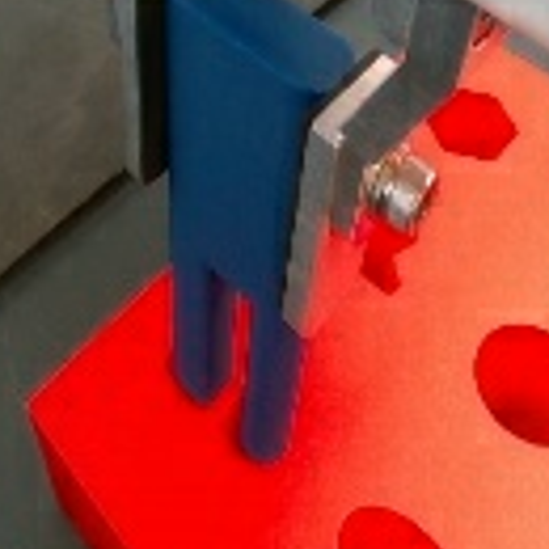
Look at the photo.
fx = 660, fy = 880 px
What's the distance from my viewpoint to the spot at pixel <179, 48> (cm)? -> 13.3 cm
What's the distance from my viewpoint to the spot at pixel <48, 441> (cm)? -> 19.5 cm
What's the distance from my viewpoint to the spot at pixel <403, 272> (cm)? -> 23.4 cm
